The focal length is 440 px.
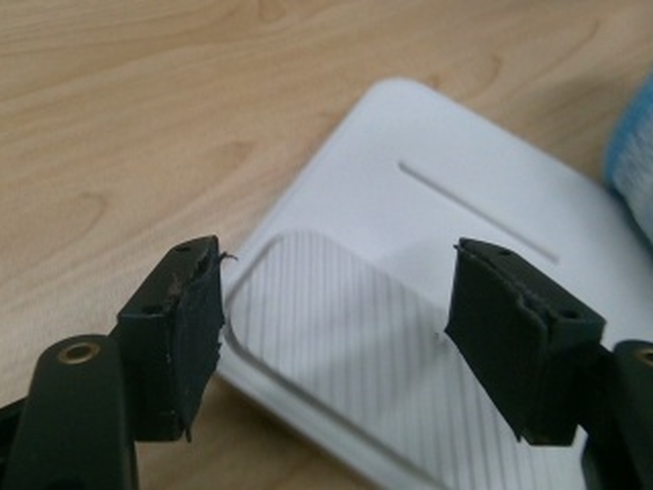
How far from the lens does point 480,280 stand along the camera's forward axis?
0.090 metres

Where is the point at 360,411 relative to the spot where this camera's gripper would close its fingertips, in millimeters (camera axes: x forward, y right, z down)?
(9, 8, 38)

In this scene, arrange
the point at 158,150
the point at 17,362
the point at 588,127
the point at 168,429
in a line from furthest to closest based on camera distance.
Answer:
the point at 588,127 → the point at 158,150 → the point at 17,362 → the point at 168,429

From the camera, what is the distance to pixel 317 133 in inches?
6.29

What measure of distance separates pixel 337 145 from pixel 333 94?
0.94 inches

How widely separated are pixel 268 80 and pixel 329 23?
42mm

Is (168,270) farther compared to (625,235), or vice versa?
(625,235)

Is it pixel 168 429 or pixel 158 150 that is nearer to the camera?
pixel 168 429

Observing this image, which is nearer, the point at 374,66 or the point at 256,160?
the point at 256,160

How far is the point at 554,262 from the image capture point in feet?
0.512

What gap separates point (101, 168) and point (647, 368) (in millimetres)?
144

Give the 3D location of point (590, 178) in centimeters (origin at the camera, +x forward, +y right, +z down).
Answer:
(17.5, 10.0, -2.5)

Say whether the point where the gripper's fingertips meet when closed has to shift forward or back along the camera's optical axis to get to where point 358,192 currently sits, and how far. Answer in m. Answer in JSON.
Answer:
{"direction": "forward", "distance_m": 0.038}

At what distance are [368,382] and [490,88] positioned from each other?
131 mm

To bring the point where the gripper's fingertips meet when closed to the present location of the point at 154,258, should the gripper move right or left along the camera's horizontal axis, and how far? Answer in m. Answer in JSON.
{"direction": "left", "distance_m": 0.053}

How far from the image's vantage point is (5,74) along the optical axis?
14.5 centimetres

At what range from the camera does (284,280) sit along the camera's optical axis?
0.440ft

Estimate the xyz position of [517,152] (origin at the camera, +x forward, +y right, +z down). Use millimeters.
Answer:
(174, 72, -35)

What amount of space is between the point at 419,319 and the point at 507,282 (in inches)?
2.27

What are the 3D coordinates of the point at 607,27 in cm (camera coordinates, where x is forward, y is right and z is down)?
(21.7, 13.1, -10.2)

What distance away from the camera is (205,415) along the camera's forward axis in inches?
4.51

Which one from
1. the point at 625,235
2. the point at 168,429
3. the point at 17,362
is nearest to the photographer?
the point at 168,429

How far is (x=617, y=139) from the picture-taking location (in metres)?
0.163

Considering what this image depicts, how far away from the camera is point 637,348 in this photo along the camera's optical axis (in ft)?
0.223

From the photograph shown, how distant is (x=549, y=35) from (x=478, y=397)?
0.553 ft

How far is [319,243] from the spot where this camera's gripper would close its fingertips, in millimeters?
29

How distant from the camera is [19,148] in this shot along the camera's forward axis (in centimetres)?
13.5
